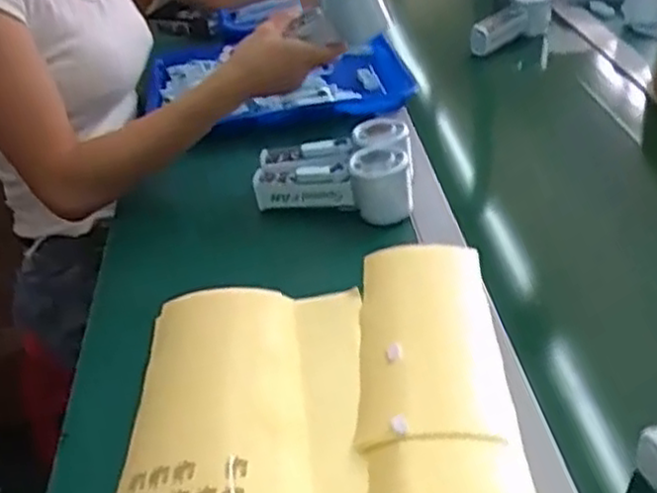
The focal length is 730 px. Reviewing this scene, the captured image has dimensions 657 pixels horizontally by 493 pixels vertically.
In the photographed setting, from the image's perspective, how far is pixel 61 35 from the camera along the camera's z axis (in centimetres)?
76.8

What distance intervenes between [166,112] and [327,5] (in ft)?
0.653

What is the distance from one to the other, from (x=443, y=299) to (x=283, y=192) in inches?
8.71

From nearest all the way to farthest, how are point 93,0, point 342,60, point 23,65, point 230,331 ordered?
point 230,331
point 23,65
point 93,0
point 342,60

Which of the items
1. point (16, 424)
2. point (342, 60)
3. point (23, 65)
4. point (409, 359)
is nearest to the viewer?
point (409, 359)

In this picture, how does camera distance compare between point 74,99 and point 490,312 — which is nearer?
point 490,312

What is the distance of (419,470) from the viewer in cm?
44.8

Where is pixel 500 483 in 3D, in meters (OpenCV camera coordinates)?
(0.105, 0.145, 0.435)

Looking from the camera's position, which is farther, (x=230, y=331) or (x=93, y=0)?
(x=93, y=0)

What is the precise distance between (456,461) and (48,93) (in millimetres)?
578

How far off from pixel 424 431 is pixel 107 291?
0.306 metres

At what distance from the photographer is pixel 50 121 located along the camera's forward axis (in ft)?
2.609

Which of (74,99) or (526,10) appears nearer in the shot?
(74,99)

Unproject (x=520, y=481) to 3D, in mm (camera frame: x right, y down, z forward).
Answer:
(119, 145, 439)

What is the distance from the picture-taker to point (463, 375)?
516 millimetres

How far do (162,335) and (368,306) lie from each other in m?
0.171

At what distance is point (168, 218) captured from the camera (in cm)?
75.2

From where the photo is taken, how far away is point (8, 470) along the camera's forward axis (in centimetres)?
139.3

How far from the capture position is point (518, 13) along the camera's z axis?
3.517ft

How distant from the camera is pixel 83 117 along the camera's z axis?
0.875 metres

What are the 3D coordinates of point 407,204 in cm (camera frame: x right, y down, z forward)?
(7.6, -4.0, 70.2)

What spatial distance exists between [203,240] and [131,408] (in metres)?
0.225

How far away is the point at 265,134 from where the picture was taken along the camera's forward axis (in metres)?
0.848
